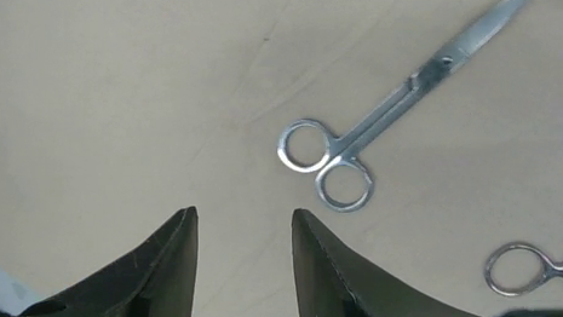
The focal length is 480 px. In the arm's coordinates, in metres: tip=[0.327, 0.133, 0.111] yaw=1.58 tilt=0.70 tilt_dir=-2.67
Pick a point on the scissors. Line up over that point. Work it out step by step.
Scissors: at (342, 150)
Where the gripper would land: (313, 151)
Gap right in the picture ≈ 0.014 m
Gap up in the picture ≈ 0.002 m
Picture right, in the arm's axes = (cos(yaw), sin(yaw)) = (cos(1.58), sin(1.58)) = (-0.009, 1.000)
Picture up, in the arm's axes = (-sin(yaw), cos(yaw)) = (-1.000, -0.009)
Move = gap right × picture right + gap up × picture up = 0.014 × (-0.009, 1.000) + 0.002 × (-1.000, -0.009) = (-0.002, 0.014) m
New position = tip + move = (0.327, 0.133) + (-0.002, 0.014) = (0.325, 0.147) m
Distance to move = √((-0.002)² + 0.014²) = 0.014 m
Already lined up (within 0.02 m)? 0.014 < 0.02, so yes
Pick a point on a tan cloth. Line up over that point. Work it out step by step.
Tan cloth: at (88, 46)
Where the gripper would land: (313, 151)
Gap right in the picture ≈ -0.128 m
Gap up in the picture ≈ 0.051 m
Picture right, in the arm's axes = (cos(yaw), sin(yaw)) = (cos(1.58), sin(1.58)) = (-0.009, 1.000)
Picture up, in the arm's axes = (-sin(yaw), cos(yaw)) = (-1.000, -0.009)
Move = gap right × picture right + gap up × picture up = -0.128 × (-0.009, 1.000) + 0.051 × (-1.000, -0.009) = (-0.050, -0.128) m
New position = tip + move = (0.327, 0.133) + (-0.050, -0.128) = (0.277, 0.005) m
Distance to move = √((-0.050)² + (-0.128)²) = 0.137 m
Already lined up (within 0.02 m)? 0.137 ≥ 0.02, so no
